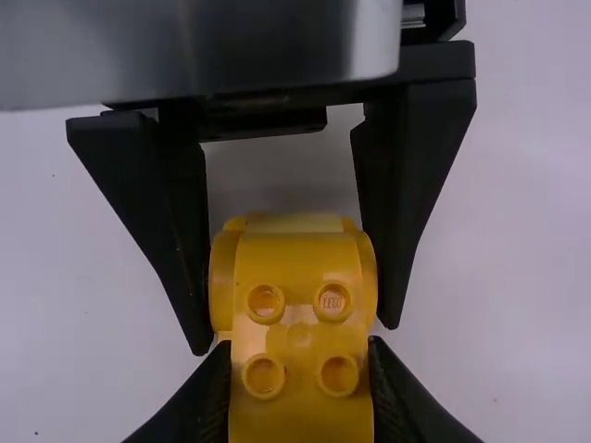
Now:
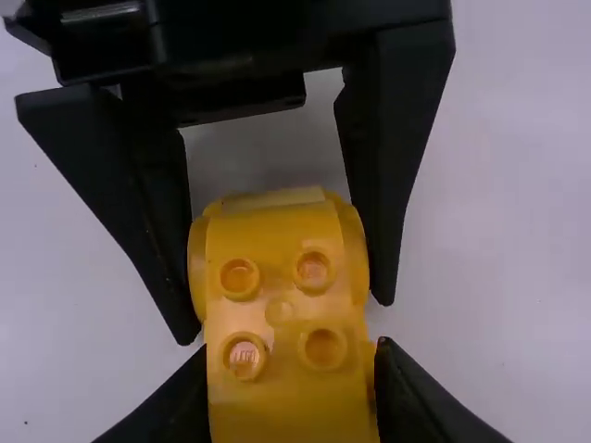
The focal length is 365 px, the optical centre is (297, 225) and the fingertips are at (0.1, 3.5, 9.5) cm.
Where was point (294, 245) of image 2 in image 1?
[316, 276]
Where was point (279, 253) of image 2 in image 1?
[302, 282]
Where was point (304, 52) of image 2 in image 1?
[334, 95]
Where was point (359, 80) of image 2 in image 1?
[382, 118]
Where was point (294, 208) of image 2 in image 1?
[315, 241]
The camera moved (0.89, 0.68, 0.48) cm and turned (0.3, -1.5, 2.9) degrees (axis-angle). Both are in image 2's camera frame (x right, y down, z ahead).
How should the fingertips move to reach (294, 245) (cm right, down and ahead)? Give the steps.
Same point in image 1: (316, 276)
Lens distortion: small
Without the rotation = (316, 276) rotated by (-0.3, 1.5, -2.9) degrees = (328, 277)
Parallax in x = 328 - 294 = 34 px
Pixels from centre = 328 - 297 = 31 px
Depth = (focal length * move right - pixels from centre * move ahead) / parallax = (365 * 0.89 - 31 * 0.48) / 34 = (324.85 - 14.88) / 34 = 309.97 / 34 = 9.1 cm
Right of the camera = (x - centre x) * depth / focal length = (294 - 297) * 9.1 / 365 = -0.1 cm
Down from the camera = (y - centre y) * depth / focal length = (245 - 225) * 9.1 / 365 = 0.5 cm
From the fingertips = (right, down, depth) - fingertips = (-0.1, 0.5, 9.1) - (0.1, 3.5, 9.5) = (-0.2, -3.0, -0.4) cm
Is that point where the fingertips would close? no
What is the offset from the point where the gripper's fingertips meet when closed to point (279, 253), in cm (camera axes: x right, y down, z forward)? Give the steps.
Same point in image 1: (302, 282)
Lens distortion: small
Without the rotation = (302, 282) rotated by (-0.3, 1.5, -2.9) degrees = (314, 283)
Parallax in x = 314 - 279 = 35 px
Pixels from centre = 314 - 297 = 17 px
Depth = (focal length * move right - pixels from centre * move ahead) / parallax = (365 * 0.89 - 17 * 0.48) / 35 = (324.85 - 8.16) / 35 = 316.69 / 35 = 9.0 cm
Right of the camera = (x - centre x) * depth / focal length = (279 - 297) * 9.0 / 365 = -0.4 cm
Down from the camera = (y - centre y) * depth / focal length = (253 - 225) * 9.0 / 365 = 0.7 cm
From the fingertips = (right, down, depth) - fingertips = (-0.4, 0.7, 9.0) - (0.1, 3.5, 9.5) = (-0.5, -2.8, -0.5) cm
Is that point where the fingertips would close? no
